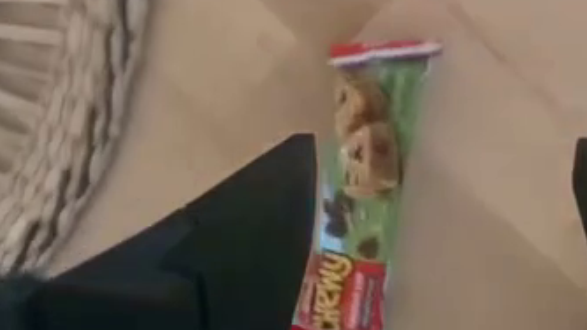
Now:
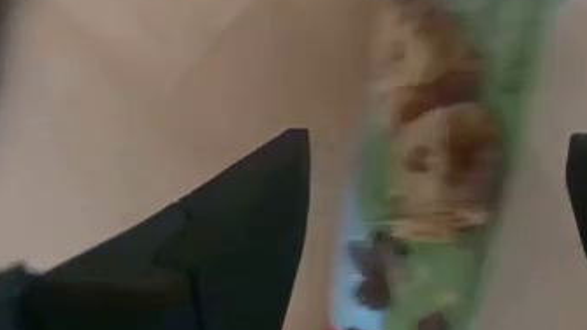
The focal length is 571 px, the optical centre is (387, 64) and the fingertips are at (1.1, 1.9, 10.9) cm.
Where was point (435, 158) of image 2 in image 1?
[365, 152]
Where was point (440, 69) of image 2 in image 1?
[365, 105]
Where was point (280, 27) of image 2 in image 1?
[284, 85]
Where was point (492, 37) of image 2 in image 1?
[392, 88]
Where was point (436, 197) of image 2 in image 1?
[367, 173]
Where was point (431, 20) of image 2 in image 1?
[361, 80]
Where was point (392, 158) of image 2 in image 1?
[345, 152]
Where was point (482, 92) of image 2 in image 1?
[388, 116]
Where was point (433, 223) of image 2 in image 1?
[366, 187]
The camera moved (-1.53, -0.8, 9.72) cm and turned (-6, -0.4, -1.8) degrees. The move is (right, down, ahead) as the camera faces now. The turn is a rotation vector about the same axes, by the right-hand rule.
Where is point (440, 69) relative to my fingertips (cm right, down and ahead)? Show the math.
In image 1: (365, 105)
Lens distortion: small
Corrected for the turn = (365, 105) rotated by (6, 0.4, 1.8) degrees = (369, 44)
Parallax in x = 369 - 440 = -71 px
Pixels from centre = 369 - 387 = -18 px
Depth = (focal length * move right - pixels from centre * move ahead) / parallax = (571 * (-1.53) - (-18) * 9.72) / (-71) = (-873.63 - (-174.96)) / (-71) = -698.67 / (-71) = 9.8 cm
Right of the camera = (x - centre x) * depth / focal length = (440 - 387) * 9.8 / 571 = 0.9 cm
Down from the camera = (y - centre y) * depth / focal length = (69 - 64) * 9.8 / 571 = 0.1 cm
Offset = (right, down, depth) - fingertips = (0.9, 0.1, 9.8) - (1.1, 1.9, 10.9) = (-0.2, -1.8, -1.1) cm
Between the fingers? no
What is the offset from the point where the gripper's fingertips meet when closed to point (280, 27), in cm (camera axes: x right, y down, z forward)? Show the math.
In image 1: (284, 85)
Lens distortion: small
Corrected for the turn = (284, 85) rotated by (6, 0.4, 1.8) degrees = (288, 22)
Parallax in x = 288 - 280 = 8 px, too small to triangulate
Estimated depth ~ 11.4 cm
Right of the camera = (x - centre x) * depth / focal length = (280 - 387) * 11.4 / 571 = -2.1 cm
Down from the camera = (y - centre y) * depth / focal length = (27 - 64) * 11.4 / 571 = -0.7 cm
Offset = (right, down, depth) - fingertips = (-2.1, -0.7, 11.4) - (1.1, 1.9, 10.9) = (-3.2, -2.6, 0.5) cm
Between the fingers? no
